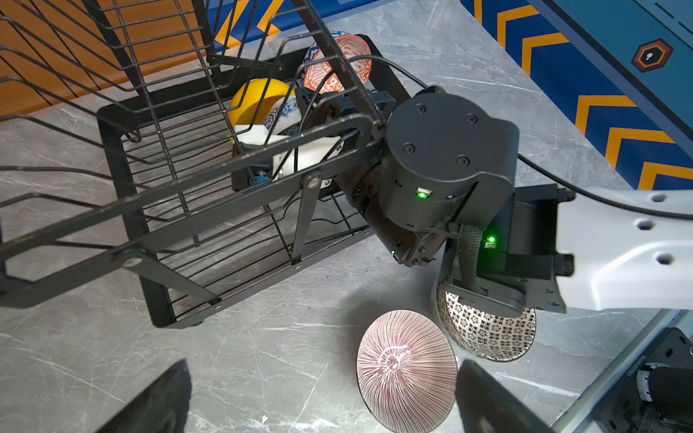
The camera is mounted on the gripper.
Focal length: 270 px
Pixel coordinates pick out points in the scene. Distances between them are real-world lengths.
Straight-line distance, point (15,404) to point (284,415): 0.29 meters.
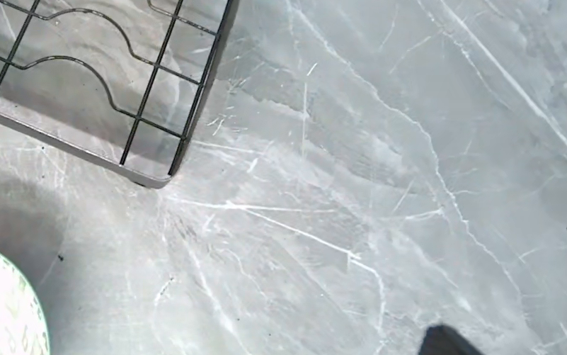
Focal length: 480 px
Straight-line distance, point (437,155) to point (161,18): 0.23 meters.
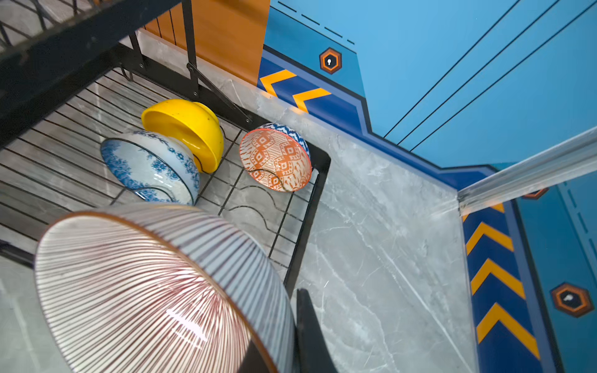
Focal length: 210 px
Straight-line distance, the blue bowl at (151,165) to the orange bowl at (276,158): 0.19 meters.
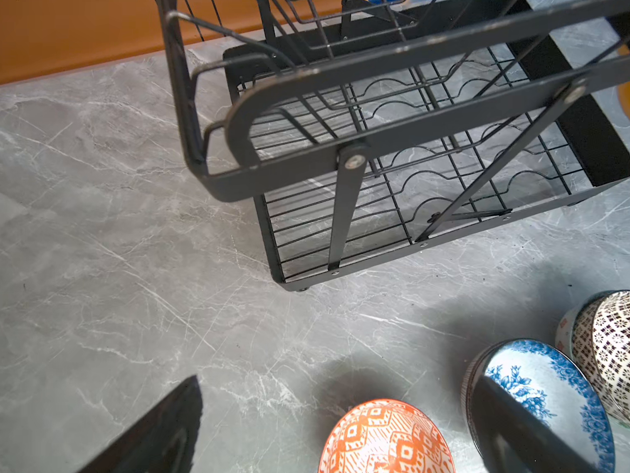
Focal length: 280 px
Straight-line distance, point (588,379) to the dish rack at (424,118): 0.29 meters.
